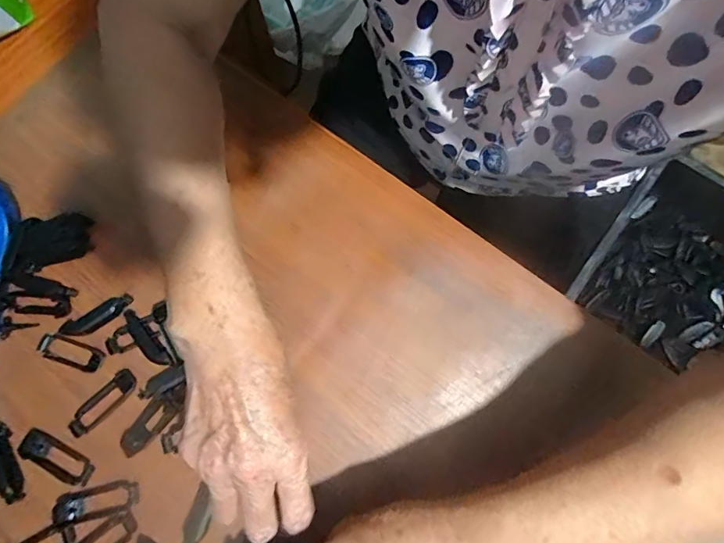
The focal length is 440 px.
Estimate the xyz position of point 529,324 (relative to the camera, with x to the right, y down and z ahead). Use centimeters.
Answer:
(12.9, 3.9, 34.9)

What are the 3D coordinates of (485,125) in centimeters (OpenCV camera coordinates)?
(10.2, -12.3, 35.9)

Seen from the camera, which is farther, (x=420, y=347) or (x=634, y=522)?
(x=420, y=347)

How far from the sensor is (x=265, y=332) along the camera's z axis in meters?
0.27

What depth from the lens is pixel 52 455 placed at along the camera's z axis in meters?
0.33

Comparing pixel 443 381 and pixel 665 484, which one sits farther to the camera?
pixel 443 381

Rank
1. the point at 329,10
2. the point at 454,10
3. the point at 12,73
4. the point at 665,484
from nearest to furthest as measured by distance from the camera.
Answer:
the point at 665,484 < the point at 454,10 < the point at 12,73 < the point at 329,10

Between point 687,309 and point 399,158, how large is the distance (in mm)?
562

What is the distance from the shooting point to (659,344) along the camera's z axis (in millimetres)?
712

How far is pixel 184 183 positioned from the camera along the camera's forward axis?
26.1 cm

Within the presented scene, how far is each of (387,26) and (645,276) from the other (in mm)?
665

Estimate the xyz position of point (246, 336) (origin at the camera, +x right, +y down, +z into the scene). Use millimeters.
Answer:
(-68, 37, 261)

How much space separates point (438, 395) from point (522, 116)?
0.21m

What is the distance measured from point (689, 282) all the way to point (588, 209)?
0.40 metres

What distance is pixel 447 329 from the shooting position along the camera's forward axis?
351 millimetres

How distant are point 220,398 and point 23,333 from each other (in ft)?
0.71

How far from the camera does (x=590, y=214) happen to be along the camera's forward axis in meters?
0.49

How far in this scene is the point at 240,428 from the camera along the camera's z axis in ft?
0.84

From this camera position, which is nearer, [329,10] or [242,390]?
[242,390]

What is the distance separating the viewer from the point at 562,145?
1.041ft

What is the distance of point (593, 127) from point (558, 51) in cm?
7.0

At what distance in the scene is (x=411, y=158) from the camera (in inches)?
19.56

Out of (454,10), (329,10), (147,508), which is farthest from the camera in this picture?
(329,10)
